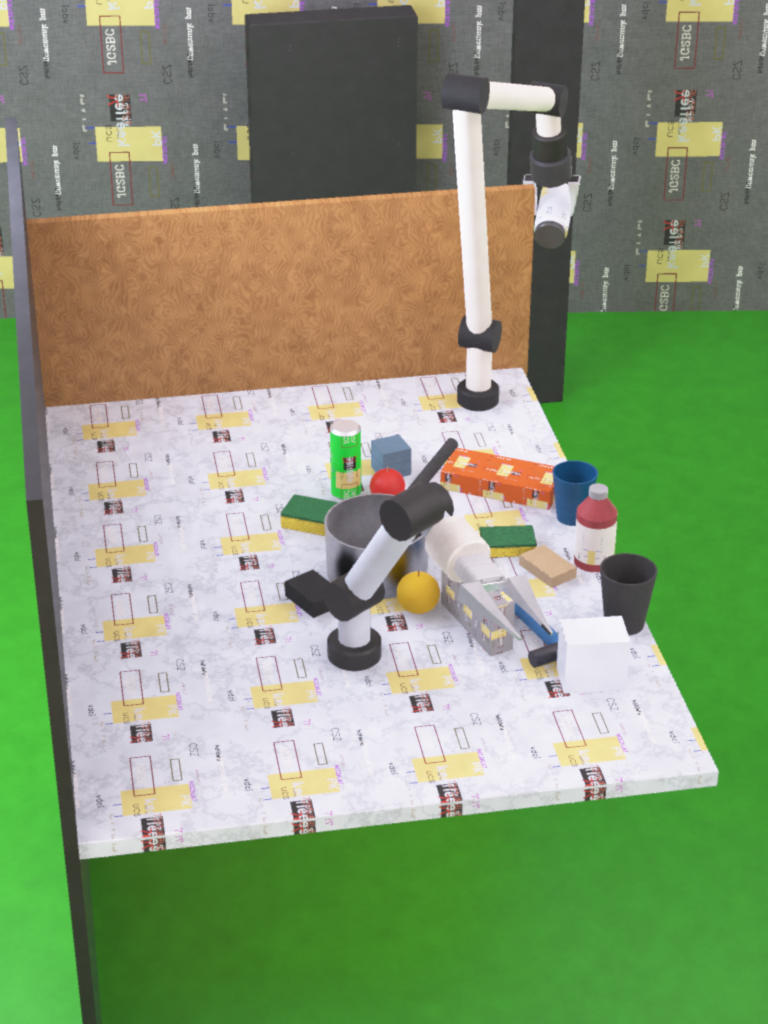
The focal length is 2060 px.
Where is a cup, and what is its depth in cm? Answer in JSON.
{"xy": [571, 488], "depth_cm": 341.8}
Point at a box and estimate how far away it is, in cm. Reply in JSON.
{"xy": [307, 592], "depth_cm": 325.0}
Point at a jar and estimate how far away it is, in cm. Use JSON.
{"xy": [552, 217], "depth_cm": 403.8}
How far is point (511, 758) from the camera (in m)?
2.95
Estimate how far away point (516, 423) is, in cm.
376.1
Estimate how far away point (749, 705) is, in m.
4.52
